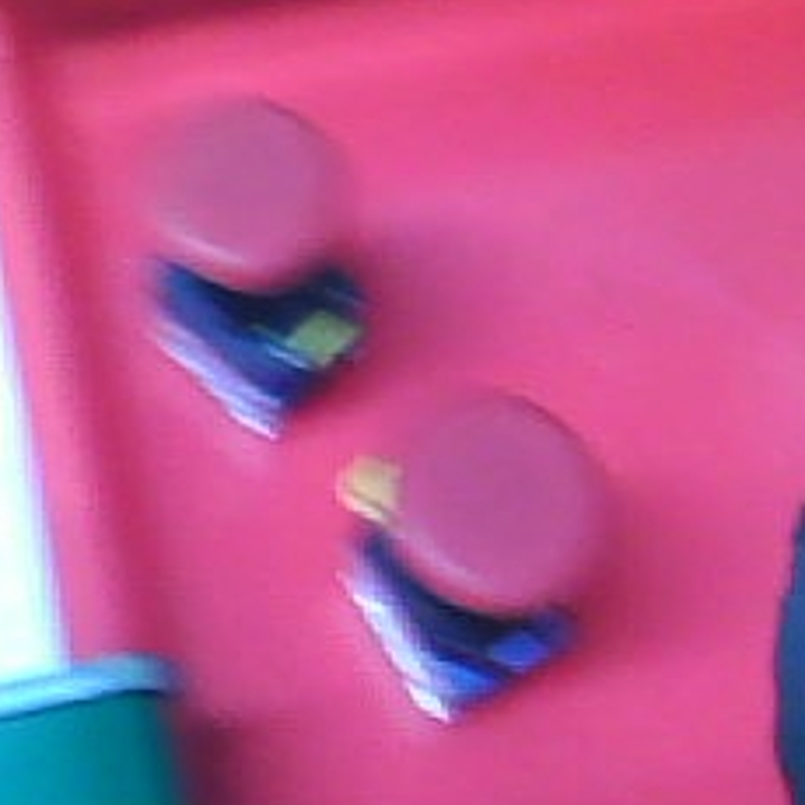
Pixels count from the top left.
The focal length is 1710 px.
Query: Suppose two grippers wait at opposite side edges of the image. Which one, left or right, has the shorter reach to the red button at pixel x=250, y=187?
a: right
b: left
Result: b
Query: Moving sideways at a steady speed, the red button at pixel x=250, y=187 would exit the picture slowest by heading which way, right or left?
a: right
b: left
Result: a
